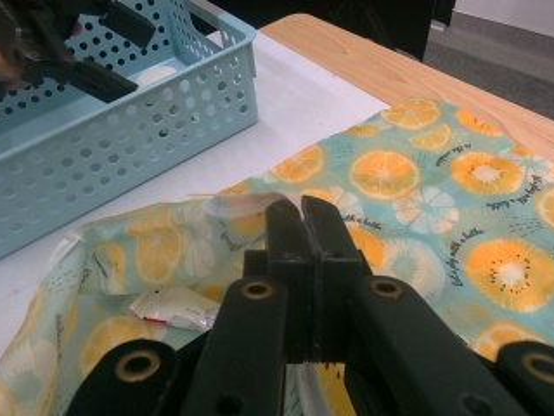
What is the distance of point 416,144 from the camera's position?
30.3cm

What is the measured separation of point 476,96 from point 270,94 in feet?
0.662

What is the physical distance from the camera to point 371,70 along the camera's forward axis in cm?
42.6

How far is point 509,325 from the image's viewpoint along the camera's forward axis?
20.8cm

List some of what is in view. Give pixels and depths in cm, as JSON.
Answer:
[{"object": "basket", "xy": [113, 146], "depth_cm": 28.3}]

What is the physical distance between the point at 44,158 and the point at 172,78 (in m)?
0.107

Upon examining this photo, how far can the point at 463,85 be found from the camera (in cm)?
38.4

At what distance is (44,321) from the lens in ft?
0.627

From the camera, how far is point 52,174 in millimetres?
269

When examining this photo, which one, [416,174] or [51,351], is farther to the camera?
[416,174]

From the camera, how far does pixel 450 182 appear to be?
275mm

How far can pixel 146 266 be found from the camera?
209 mm

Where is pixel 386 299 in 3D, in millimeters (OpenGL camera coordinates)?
(20, -17, -70)

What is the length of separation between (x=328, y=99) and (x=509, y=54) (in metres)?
1.453

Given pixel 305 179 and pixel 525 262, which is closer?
pixel 525 262

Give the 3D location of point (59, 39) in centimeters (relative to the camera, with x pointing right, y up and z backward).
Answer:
(-14.8, 11.5, -24.9)

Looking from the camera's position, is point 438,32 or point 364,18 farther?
point 438,32

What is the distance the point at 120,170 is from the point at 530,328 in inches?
11.64
